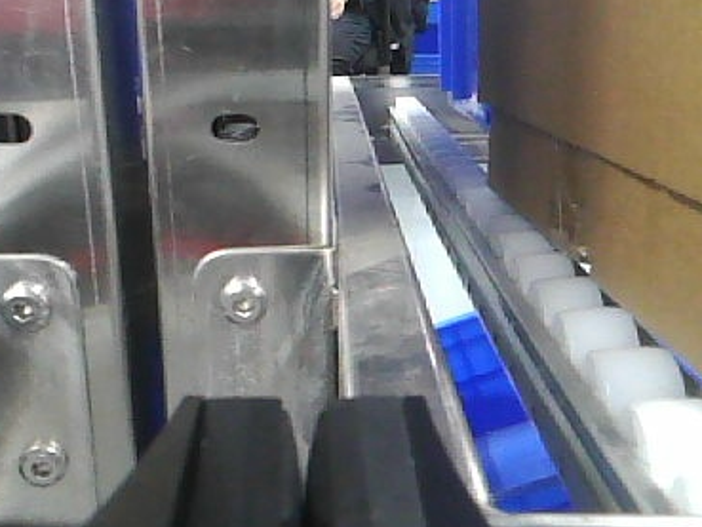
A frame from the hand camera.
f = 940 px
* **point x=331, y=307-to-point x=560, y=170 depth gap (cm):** 14.1
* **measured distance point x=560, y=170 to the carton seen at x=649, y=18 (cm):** 11.7
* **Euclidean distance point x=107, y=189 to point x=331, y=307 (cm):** 6.9
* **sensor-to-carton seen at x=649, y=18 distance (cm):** 28.9
